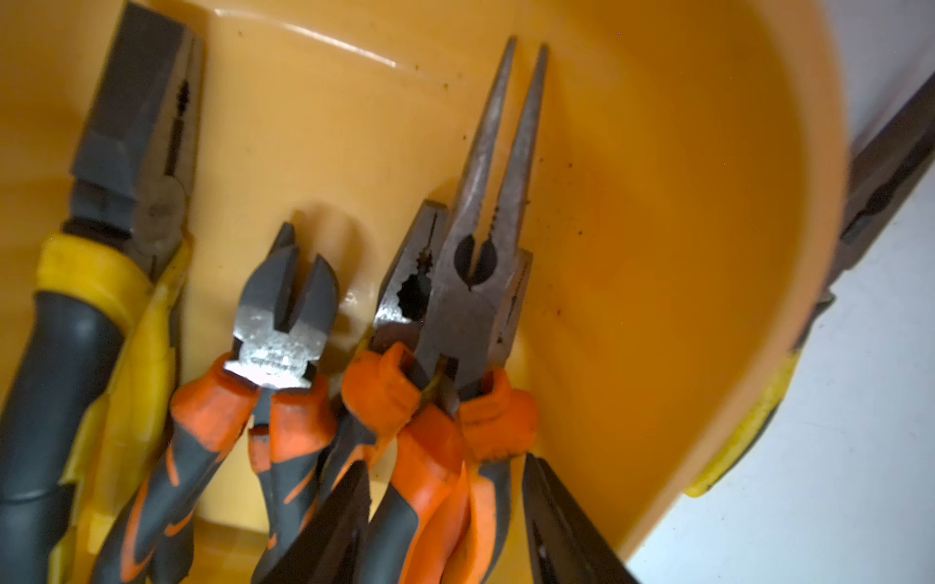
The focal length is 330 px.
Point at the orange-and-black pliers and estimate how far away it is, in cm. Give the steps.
Position in the image: (261, 380)
Opposite edges: (174, 395), (316, 462)
Span in pixels = √((316 − 174)² + (462 − 395)²) = 157 px
Actual span ≈ 4.6 cm
Depth = focal length × actual span / span in pixels = 330 × 4.6 / 157 = 9.7 cm
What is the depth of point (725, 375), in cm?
6.1
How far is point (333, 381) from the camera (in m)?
0.128
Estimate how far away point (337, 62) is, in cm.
9.0
